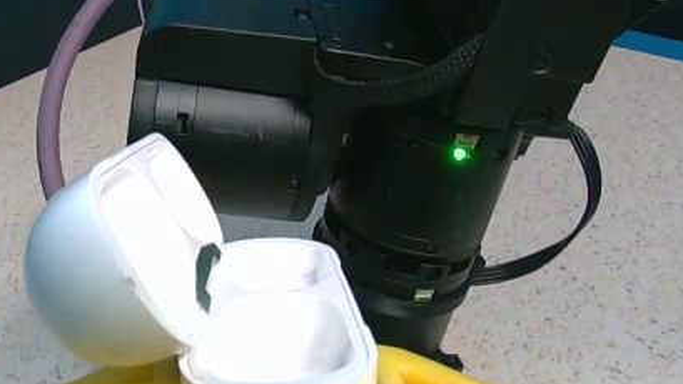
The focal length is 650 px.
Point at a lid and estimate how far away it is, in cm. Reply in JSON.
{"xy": [124, 247], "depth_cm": 6.2}
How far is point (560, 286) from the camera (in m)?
0.395
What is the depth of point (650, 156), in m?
0.497
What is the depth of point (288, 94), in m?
0.188
